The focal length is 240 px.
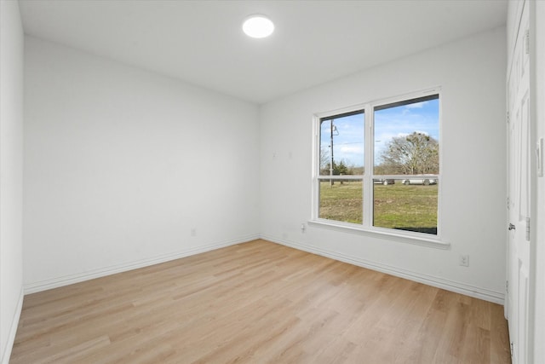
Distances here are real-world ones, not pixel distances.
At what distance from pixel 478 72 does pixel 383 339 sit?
276 centimetres

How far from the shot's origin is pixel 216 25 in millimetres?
2479

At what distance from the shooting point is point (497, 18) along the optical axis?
2.32 meters

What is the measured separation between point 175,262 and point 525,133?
152 inches

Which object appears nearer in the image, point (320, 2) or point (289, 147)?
point (320, 2)

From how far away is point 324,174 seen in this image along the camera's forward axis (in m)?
4.12

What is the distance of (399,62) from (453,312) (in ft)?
9.39

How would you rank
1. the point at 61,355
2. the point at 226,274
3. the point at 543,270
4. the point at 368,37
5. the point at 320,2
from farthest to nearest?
the point at 226,274 > the point at 368,37 > the point at 320,2 > the point at 61,355 > the point at 543,270

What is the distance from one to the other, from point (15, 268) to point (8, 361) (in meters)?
0.80

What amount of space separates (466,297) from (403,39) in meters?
2.83

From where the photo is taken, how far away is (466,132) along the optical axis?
2.60 metres

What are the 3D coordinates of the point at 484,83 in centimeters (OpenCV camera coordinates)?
(218, -101, 249)

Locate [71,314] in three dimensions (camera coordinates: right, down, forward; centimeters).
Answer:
(-184, 120, 222)

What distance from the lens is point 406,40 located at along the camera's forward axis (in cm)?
271

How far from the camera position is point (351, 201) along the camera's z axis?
12.3 feet

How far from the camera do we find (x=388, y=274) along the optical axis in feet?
10.3

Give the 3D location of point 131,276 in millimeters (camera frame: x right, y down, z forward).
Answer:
(-1779, 1193, 3070)

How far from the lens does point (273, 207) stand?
475 cm

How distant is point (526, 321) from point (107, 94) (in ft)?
13.8

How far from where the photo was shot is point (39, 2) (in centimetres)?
217

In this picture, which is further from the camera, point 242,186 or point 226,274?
point 242,186

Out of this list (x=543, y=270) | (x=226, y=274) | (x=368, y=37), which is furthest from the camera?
(x=226, y=274)
